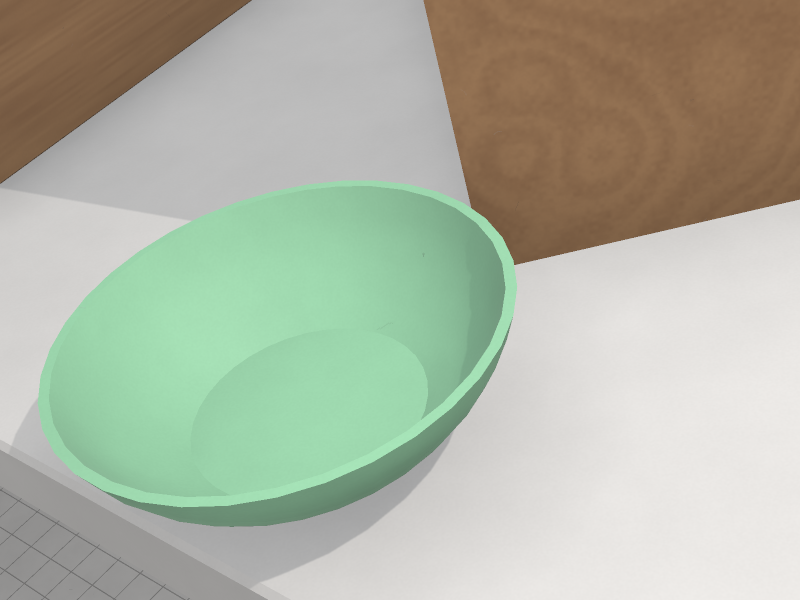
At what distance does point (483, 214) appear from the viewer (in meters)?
0.355

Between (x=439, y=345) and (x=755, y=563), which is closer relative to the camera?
(x=755, y=563)

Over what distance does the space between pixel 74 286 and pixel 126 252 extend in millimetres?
23

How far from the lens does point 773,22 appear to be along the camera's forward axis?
1.064ft

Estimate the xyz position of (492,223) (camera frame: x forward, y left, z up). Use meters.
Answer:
(0.357, -0.028, 0.023)

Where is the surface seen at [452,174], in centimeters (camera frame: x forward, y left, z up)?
(41.7, -1.9, 4.5)

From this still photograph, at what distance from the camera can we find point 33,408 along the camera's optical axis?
36.6 cm

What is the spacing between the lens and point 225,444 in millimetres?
327

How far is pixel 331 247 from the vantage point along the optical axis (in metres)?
0.360

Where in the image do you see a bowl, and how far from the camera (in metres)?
[281,353], 0.353 metres

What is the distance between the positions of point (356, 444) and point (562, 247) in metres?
0.097

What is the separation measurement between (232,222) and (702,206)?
14.4 cm

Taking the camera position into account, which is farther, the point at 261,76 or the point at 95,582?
the point at 95,582

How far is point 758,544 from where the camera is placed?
26.5cm

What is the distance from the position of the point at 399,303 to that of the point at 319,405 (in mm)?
41

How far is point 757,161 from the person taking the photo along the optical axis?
351 mm

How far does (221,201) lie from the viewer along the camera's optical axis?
0.439m

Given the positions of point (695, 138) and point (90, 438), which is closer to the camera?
point (90, 438)
